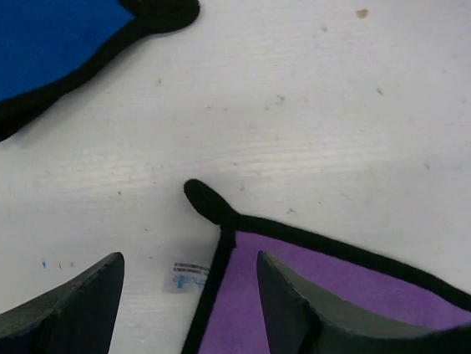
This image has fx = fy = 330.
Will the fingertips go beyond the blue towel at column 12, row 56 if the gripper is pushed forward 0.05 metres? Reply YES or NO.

NO

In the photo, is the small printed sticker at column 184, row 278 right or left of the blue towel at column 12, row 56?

Right

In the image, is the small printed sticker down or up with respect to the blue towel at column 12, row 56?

Down

